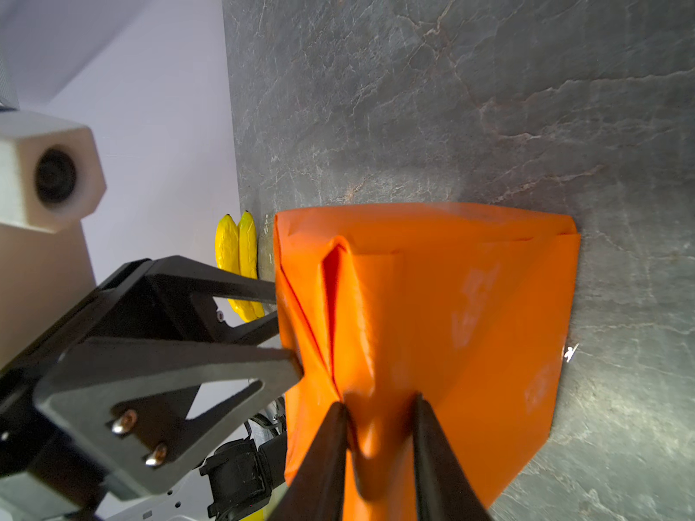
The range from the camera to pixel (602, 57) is 0.119 m.
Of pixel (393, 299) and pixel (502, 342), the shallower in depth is pixel (393, 299).
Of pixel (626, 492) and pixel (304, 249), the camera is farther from pixel (626, 492).
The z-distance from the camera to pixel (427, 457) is 0.069 m.
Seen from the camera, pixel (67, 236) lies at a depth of 0.133 m.
